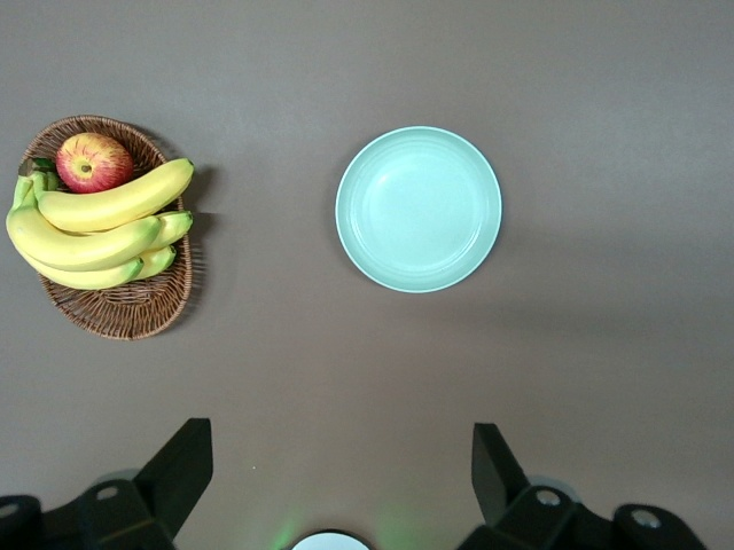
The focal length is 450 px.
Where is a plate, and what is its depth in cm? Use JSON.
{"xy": [419, 199], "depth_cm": 55.3}
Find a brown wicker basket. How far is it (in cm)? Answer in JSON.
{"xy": [135, 309], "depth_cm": 59.7}
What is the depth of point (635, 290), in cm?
57.7
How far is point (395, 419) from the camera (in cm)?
63.3
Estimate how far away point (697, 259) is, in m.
0.56
